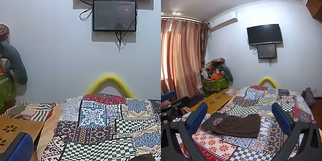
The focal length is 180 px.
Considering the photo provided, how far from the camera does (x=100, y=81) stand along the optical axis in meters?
1.726

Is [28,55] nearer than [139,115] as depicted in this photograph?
No

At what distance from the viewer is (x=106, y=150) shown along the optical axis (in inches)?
23.78

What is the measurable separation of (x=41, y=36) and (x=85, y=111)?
3.559 ft

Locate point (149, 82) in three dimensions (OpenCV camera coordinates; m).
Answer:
(0.682, 0.015, 1.698)

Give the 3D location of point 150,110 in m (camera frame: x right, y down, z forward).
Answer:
(0.373, 0.162, 0.908)

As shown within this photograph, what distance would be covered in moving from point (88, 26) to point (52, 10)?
0.399 m

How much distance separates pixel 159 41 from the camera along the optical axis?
5.197ft

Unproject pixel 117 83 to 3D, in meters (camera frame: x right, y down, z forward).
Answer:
(0.357, 0.026, 1.718)

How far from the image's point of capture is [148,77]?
168.6 cm

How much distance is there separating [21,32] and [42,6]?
0.340 metres

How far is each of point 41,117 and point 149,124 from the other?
0.618 meters

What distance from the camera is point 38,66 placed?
5.912ft

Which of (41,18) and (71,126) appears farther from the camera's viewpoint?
(41,18)

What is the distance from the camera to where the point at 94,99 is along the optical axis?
1.010 meters

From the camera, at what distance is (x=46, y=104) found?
1.215 meters

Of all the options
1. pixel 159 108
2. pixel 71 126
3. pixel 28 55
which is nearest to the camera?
pixel 71 126

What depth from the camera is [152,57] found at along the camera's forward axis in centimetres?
163.4

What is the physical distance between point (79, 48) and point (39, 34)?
0.427 meters

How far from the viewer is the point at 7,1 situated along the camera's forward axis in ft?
5.522

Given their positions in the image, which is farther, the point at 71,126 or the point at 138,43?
the point at 138,43

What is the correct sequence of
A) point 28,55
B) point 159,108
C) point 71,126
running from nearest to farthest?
point 71,126
point 159,108
point 28,55

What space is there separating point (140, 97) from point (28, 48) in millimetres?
1237
